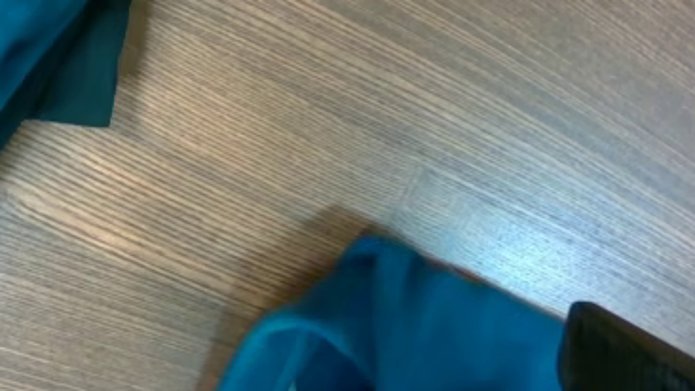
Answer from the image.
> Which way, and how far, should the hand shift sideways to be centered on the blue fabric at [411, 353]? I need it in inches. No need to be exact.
3 right
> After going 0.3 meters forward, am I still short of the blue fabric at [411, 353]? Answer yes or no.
no
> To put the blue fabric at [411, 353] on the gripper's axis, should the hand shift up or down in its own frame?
down
